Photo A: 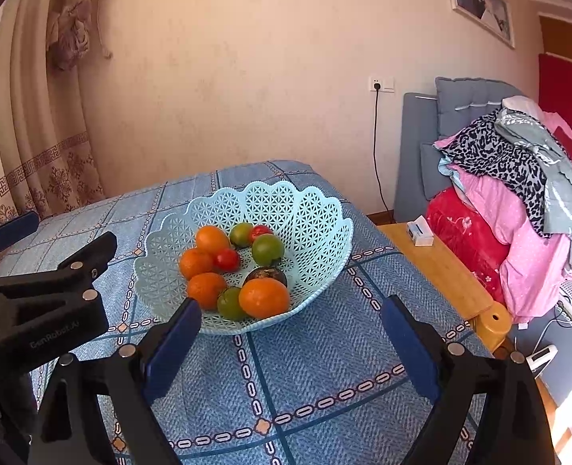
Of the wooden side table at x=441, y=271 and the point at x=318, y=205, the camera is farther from the wooden side table at x=441, y=271.
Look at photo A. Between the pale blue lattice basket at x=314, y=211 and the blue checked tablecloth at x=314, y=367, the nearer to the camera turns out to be the blue checked tablecloth.
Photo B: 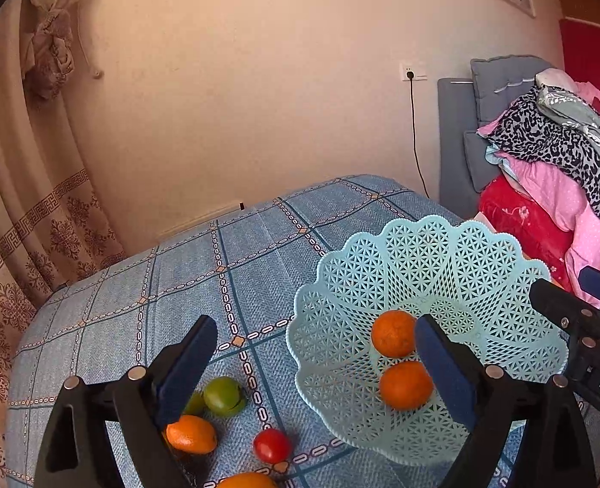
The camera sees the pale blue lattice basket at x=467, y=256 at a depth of 219 mm.
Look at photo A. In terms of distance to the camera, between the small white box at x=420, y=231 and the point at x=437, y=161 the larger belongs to the point at x=437, y=161.
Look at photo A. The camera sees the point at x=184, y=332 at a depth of 91 mm.
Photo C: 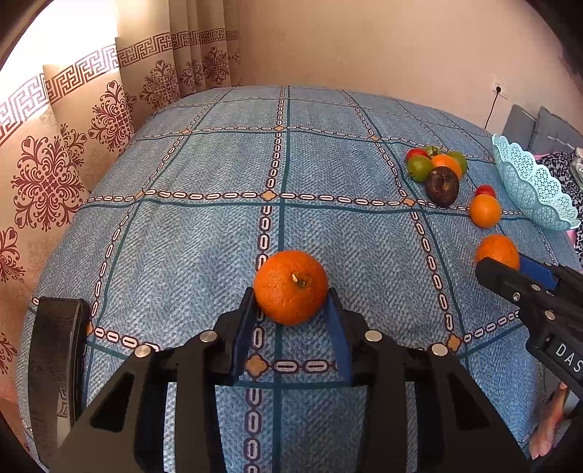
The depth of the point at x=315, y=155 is 222 mm.
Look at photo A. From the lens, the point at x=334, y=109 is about 1141 mm away.
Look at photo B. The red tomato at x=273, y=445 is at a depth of 142 mm.
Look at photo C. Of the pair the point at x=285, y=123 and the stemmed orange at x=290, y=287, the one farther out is the point at x=285, y=123.
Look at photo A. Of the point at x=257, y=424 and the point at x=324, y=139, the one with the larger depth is the point at x=324, y=139.
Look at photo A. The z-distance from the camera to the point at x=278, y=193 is 308 mm.
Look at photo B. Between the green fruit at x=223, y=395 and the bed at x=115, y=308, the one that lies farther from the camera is the bed.
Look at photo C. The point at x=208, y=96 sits 377 mm from the camera.
